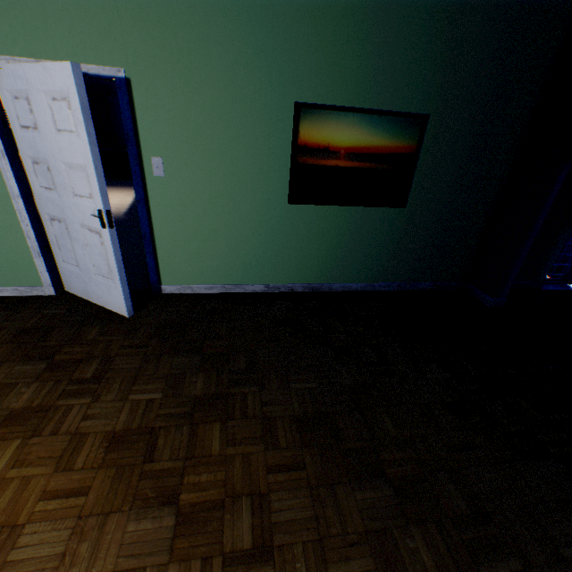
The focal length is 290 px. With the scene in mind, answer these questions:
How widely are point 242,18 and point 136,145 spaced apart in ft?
4.84

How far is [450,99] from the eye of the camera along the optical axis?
3027 mm

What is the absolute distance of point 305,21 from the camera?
2.55 m

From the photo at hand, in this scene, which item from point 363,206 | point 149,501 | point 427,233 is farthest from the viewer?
point 427,233

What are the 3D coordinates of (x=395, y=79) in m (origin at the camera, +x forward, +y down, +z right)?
(2.87, -2.07, 1.10)

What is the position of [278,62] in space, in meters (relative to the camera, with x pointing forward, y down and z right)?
(2.66, -2.08, -0.07)

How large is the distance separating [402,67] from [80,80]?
2.84m

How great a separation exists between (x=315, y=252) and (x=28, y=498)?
10.4 ft

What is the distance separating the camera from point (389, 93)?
2.91 meters

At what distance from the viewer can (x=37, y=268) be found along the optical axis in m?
3.21

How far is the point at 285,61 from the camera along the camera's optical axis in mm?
2664

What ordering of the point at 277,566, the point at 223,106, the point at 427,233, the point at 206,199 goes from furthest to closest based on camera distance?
the point at 427,233, the point at 206,199, the point at 223,106, the point at 277,566

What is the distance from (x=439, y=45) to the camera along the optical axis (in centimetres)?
278

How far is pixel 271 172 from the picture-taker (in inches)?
122

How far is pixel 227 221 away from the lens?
10.8 feet

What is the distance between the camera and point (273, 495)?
5.44 ft

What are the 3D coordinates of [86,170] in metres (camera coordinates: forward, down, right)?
(2.45, -0.99, -1.71)

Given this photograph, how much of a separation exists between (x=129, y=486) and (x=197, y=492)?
1.30ft

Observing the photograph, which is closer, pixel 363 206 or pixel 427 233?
pixel 363 206

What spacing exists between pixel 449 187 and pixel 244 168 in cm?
247

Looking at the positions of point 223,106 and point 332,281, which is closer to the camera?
point 223,106

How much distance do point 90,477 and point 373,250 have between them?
346 centimetres

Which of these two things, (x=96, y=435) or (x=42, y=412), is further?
(x=42, y=412)
